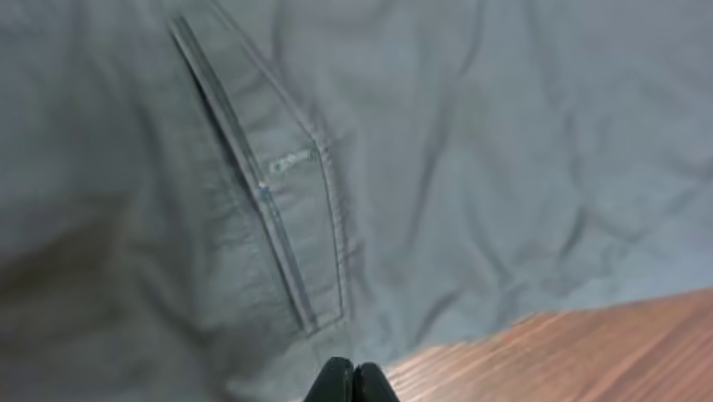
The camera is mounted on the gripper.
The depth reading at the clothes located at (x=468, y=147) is 0.214 m.
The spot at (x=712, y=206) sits 0.257 m from the camera.
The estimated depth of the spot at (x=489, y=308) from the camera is 0.212 m.
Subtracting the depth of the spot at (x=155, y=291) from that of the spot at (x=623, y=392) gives 0.109 m.
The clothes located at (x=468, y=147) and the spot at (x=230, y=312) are 0.128 m apart.
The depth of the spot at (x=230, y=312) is 0.182 m.
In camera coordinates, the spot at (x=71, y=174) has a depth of 0.179 m.
